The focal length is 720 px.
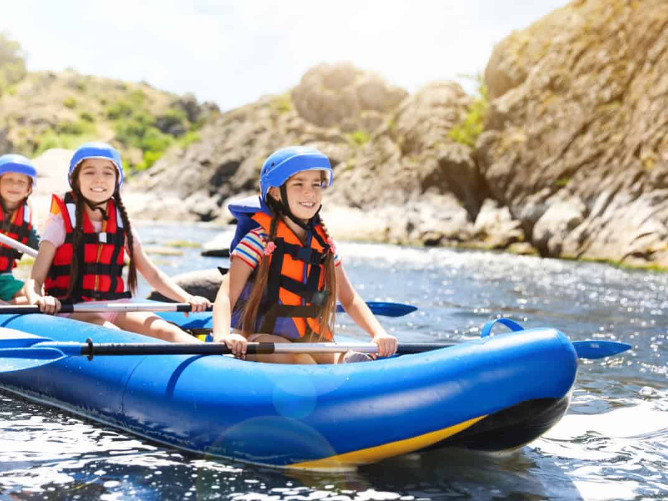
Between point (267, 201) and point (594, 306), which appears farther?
point (594, 306)

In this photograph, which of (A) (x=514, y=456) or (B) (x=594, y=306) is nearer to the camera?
(A) (x=514, y=456)

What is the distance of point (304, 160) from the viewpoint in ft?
10.3

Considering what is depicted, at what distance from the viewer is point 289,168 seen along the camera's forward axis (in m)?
3.17

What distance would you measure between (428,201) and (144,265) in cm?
2545

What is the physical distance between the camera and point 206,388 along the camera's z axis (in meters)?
2.90

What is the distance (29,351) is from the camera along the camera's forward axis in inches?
119

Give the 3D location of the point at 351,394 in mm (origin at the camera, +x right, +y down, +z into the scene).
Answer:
(65, 538, 2685)

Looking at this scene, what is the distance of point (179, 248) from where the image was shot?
1737cm

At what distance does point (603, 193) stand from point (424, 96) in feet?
57.0

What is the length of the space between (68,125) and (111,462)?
83.1 meters

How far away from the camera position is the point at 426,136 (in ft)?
109

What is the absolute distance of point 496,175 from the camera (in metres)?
26.1

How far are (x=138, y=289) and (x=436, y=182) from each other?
21555 mm

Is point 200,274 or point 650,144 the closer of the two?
point 200,274

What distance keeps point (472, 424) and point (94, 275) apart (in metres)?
2.45

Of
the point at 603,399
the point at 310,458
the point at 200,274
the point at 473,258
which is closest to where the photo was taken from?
the point at 310,458

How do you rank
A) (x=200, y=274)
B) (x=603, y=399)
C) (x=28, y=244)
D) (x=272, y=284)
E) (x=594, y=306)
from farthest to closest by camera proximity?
(x=594, y=306), (x=200, y=274), (x=28, y=244), (x=603, y=399), (x=272, y=284)

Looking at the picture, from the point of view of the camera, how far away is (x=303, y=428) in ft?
9.00

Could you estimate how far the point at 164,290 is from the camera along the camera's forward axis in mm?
4249

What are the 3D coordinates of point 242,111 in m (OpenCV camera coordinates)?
(-6.72, -10.25, 53.04)

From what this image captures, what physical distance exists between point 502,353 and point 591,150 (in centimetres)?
2131

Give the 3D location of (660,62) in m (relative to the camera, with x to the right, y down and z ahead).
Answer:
(9.67, -5.56, 21.28)
